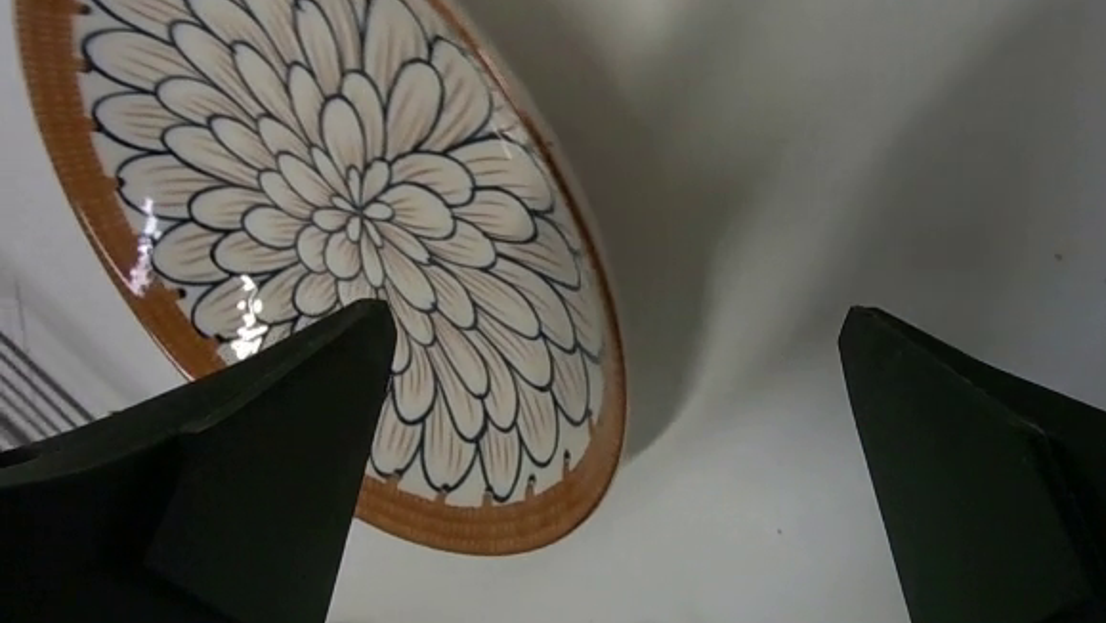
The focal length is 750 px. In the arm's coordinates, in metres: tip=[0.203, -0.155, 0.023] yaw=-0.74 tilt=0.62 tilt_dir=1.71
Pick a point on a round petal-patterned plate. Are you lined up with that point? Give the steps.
Round petal-patterned plate: pixel (287, 140)
Spot straight below the gripper: (612, 325)
Error right in the picture ≈ -0.124 m
Error up in the picture ≈ 0.007 m
Picture right, in the arm's axes = (cos(yaw), sin(yaw)) = (cos(-0.74), sin(-0.74)) = (0.738, -0.674)
Picture up, in the arm's axes = (-sin(yaw), cos(yaw)) = (0.674, 0.738)
Move = error right · picture right + error up · picture up = -0.124 · (0.738, -0.674) + 0.007 · (0.674, 0.738) = (-0.087, 0.089) m
Target = tip + move = (0.203, -0.155) + (-0.087, 0.089) = (0.116, -0.066) m
Distance to move = √((-0.087)² + 0.089²) = 0.124 m
Lined up (within 0.02 m)? 0.124 ≥ 0.02, so no
